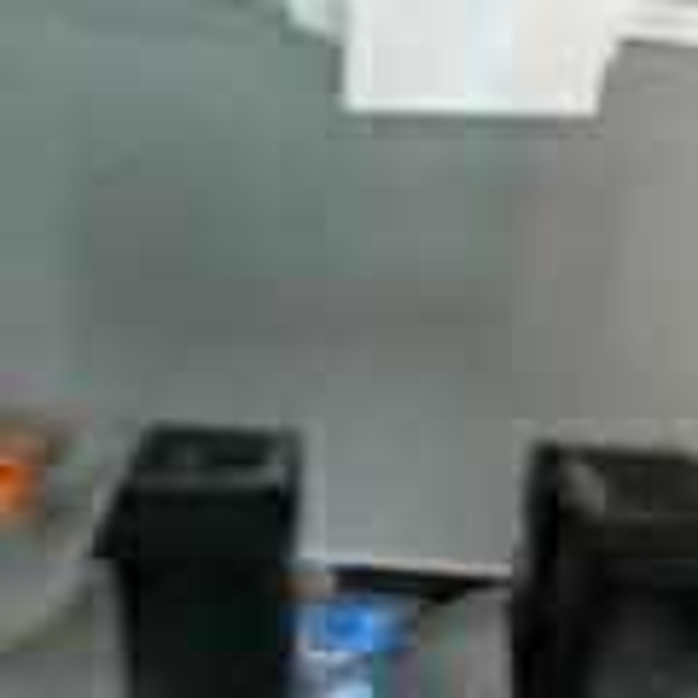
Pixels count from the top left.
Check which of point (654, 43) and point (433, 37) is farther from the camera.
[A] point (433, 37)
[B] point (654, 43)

B

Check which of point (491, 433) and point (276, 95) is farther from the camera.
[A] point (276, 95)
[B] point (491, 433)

B

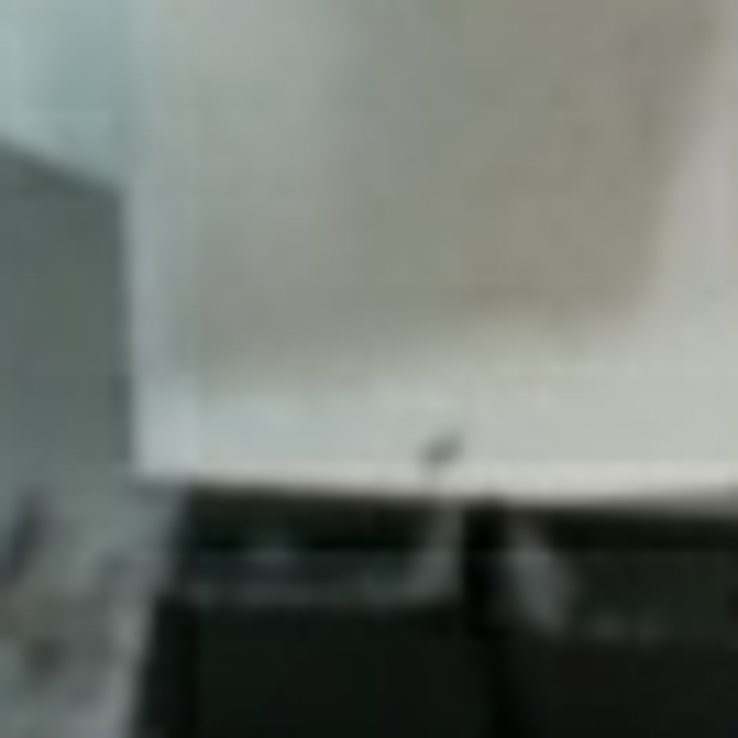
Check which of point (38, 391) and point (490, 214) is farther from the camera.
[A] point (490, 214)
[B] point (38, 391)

B

